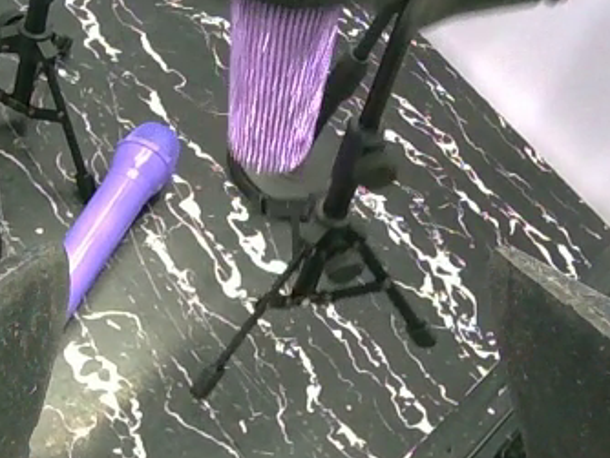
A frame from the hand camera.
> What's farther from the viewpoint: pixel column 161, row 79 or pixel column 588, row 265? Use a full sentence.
Comparing pixel column 588, row 265 and pixel column 161, row 79, the more distant object is pixel column 588, row 265.
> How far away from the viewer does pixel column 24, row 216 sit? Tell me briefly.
The depth at pixel column 24, row 216 is 51.9 cm.
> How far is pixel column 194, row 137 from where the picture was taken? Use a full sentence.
Looking through the camera, pixel column 194, row 137 is about 62.7 cm away.
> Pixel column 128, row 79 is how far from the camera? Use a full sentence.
Relative to the camera, pixel column 128, row 79 sits at a depth of 63.2 cm.
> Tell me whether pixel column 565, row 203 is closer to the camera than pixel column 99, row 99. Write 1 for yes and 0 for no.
0
